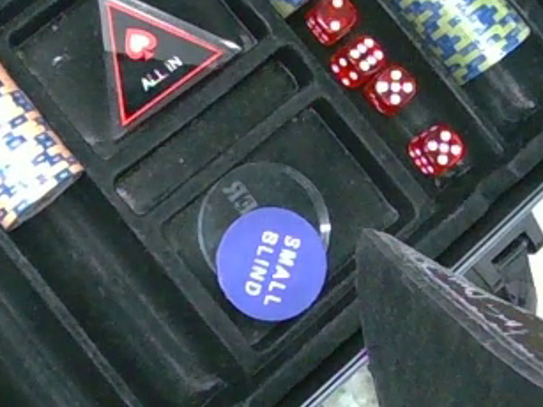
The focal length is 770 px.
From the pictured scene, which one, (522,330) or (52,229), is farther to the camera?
(52,229)

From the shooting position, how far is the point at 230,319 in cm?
31.8

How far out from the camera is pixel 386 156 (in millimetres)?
343

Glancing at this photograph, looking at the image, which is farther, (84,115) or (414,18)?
(414,18)

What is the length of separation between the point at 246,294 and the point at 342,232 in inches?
2.20

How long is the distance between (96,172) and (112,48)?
0.190 ft

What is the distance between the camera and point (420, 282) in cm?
11.8

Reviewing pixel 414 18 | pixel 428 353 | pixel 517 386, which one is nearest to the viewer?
pixel 517 386

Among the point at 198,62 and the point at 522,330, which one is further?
the point at 198,62

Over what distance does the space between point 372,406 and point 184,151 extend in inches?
5.56

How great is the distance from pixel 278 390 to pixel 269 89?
13.3 cm

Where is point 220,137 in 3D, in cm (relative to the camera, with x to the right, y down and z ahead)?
(-2.4, -3.0, 34.1)

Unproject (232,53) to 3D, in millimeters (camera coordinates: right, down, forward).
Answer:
(-18, -67, 339)

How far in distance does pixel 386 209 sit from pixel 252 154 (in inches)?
2.64

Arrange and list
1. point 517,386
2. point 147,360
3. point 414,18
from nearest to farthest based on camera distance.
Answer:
1. point 517,386
2. point 147,360
3. point 414,18

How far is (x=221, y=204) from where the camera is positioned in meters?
0.331

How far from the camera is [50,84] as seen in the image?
0.324 metres

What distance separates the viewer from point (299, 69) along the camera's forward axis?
345mm

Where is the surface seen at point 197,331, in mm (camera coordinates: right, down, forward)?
(-32, 53, 323)

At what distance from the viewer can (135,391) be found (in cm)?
31.4

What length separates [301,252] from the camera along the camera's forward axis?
1.093ft

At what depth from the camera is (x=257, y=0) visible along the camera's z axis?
0.335 meters

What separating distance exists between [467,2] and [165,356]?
199mm
